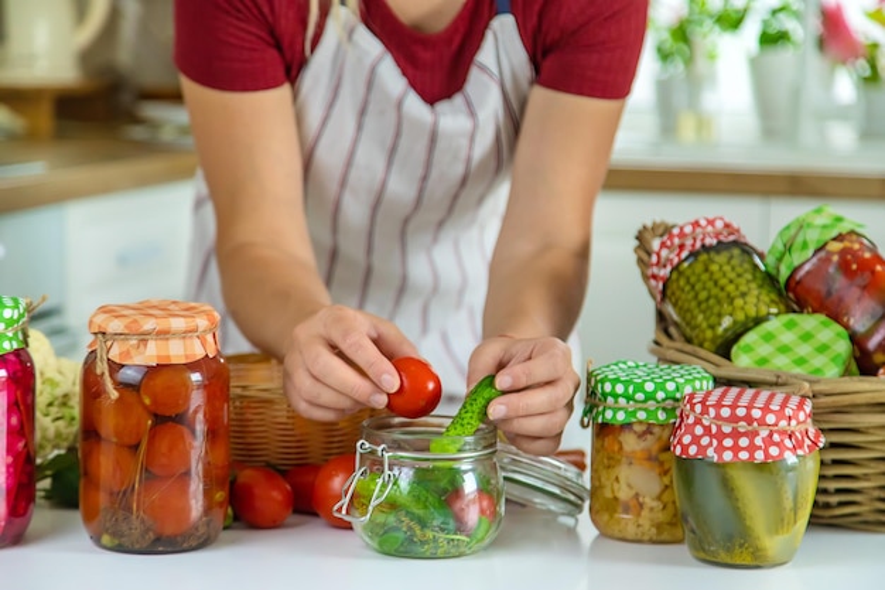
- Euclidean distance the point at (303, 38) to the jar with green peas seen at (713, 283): 2 feet.
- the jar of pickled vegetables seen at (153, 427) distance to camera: 5 feet.
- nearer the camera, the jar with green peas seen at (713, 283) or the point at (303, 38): The jar with green peas seen at (713, 283).
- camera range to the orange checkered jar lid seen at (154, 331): 5 feet.
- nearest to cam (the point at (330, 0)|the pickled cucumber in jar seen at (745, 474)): The pickled cucumber in jar seen at (745, 474).
